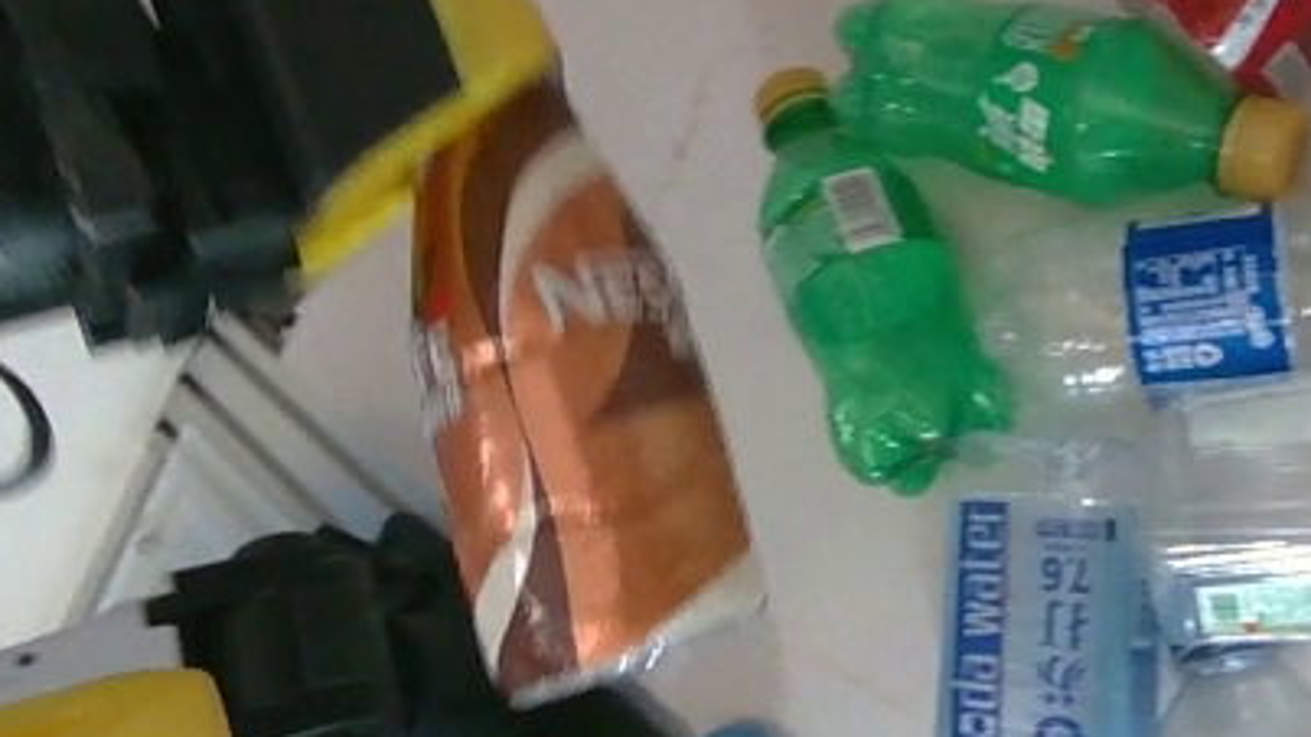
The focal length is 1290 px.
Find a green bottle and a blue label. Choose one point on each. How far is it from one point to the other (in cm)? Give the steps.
Green bottle: pixel (856, 249), depth ≈ 41.6 cm
Blue label: pixel (1205, 278), depth ≈ 34.9 cm
Gap across the image ≈ 9.3 cm
Depth gap = 41.6 − 34.9 = 6.7 cm
Distance = √(gap across the image² + depth gap²) = √(9.3² + 6.7²) = 11.5 cm
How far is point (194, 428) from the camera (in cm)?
70.5
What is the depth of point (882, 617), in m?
0.444
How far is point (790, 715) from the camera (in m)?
0.455
